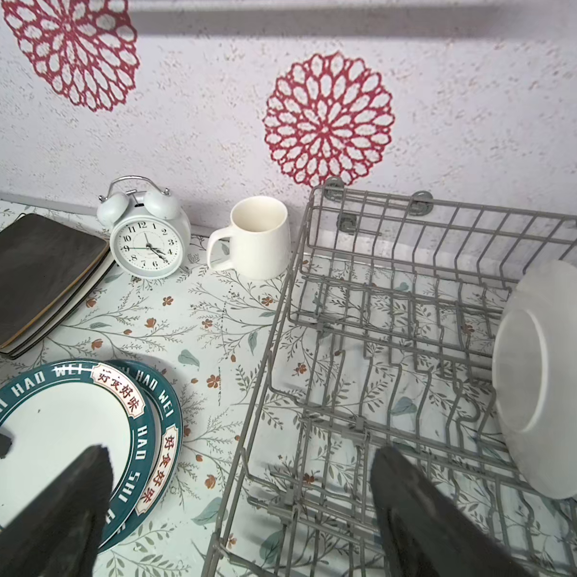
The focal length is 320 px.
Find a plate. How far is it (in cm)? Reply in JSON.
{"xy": [555, 371], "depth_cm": 24.3}
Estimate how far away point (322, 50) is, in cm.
37.6
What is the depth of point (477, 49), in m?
0.334
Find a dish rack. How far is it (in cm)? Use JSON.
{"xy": [407, 267], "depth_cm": 49.2}
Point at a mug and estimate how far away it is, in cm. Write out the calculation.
Location: (260, 241)
Edges: (220, 228), (290, 244)
Span in pixels = sqrt((290 - 220)^2 + (244 - 228)^2) = 72 px
Real span: about 10.0 cm
Distance from the camera = focal length * real span / span in pixels = 320 * 10.0 / 72 = 44.4 cm
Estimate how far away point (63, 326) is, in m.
0.461
